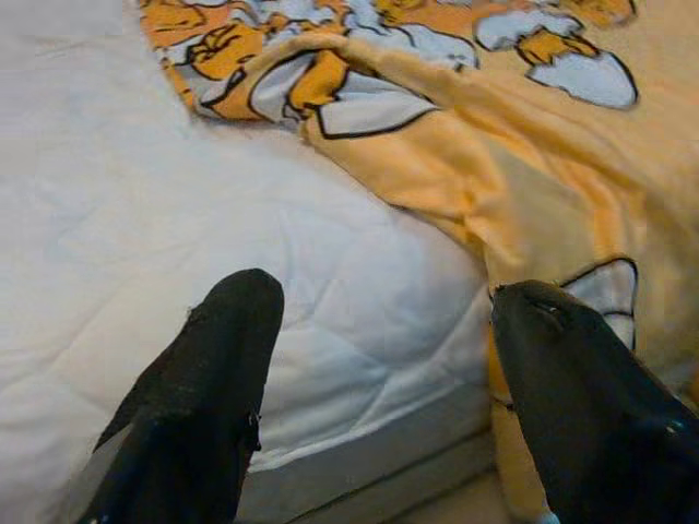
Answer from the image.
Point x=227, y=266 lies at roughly three hundred sixty-three millimetres from the camera.
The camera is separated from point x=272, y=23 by six hundred six millimetres.
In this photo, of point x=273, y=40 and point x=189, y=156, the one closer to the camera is point x=189, y=156.
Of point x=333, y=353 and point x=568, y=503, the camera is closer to point x=568, y=503.
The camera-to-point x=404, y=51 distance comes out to four hundred twenty-eight millimetres.
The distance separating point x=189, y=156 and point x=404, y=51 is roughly two hundred thirty-seven millimetres.
